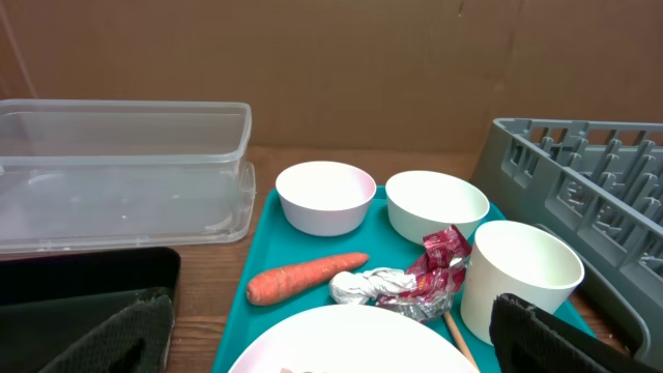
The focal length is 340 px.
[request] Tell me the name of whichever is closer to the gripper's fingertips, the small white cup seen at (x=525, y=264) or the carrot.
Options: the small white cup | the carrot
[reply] the carrot
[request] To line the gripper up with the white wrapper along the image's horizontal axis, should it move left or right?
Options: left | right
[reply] right
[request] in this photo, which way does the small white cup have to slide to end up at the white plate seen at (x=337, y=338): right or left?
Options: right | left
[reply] left
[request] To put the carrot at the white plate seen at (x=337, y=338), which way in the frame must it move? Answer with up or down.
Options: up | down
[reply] down
